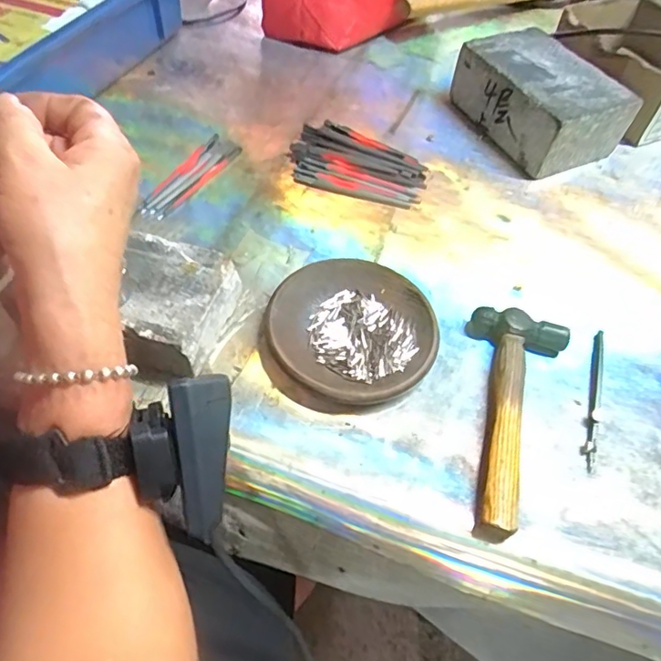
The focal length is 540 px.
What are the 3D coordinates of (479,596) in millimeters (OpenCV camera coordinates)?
(85, 152, 307)

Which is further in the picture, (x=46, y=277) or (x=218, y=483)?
(x=218, y=483)

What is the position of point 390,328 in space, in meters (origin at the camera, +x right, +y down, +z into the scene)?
(0.042, -0.001, 0.375)

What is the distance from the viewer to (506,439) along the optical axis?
317 millimetres

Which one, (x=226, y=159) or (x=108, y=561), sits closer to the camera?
(x=108, y=561)

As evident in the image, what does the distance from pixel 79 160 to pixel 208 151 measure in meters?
0.244

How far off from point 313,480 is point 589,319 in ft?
0.761

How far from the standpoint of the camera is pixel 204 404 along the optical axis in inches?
9.99

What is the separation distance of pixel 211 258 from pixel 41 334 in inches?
5.57

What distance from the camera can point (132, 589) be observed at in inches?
9.15

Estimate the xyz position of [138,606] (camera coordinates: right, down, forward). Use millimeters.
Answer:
(-82, 118, 231)

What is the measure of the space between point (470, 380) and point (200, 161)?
1.000ft

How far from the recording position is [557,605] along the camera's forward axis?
302 millimetres

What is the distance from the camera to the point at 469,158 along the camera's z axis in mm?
508

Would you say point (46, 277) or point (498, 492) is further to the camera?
point (498, 492)

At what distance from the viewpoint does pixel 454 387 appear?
0.351m

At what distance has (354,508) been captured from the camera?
0.318 m

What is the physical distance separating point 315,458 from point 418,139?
0.339 meters

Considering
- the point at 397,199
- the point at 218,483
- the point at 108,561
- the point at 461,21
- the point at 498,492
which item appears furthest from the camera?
the point at 461,21

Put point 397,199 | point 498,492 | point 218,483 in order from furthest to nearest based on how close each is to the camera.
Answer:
1. point 397,199
2. point 498,492
3. point 218,483

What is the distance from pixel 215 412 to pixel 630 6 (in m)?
0.674

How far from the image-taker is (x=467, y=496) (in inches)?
12.24

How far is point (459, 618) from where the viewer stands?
1.312 feet
